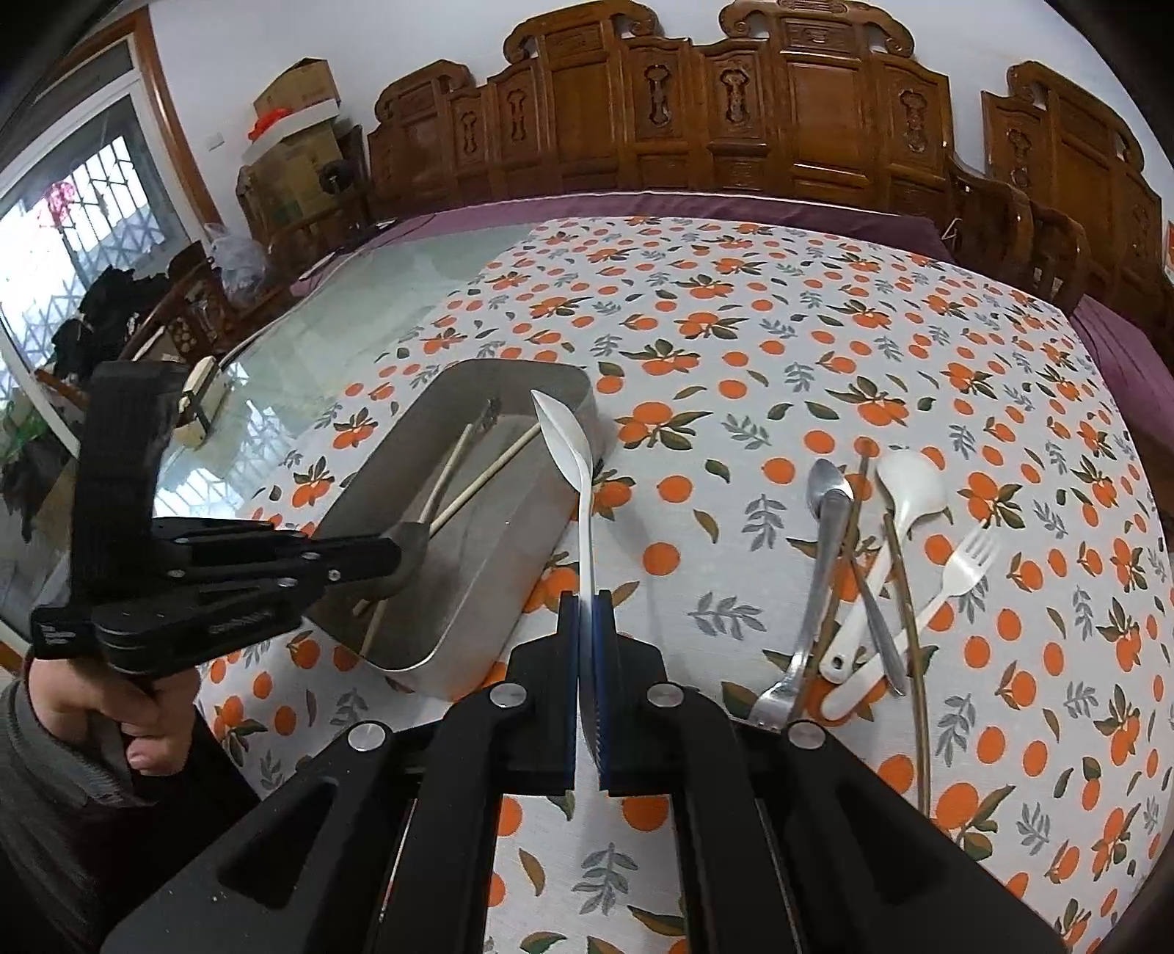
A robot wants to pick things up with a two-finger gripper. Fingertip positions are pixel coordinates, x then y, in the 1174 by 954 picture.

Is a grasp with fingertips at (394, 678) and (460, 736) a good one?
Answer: No

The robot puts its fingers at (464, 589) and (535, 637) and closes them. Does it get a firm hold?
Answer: Yes

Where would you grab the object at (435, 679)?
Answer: [[468, 580], [533, 643]]

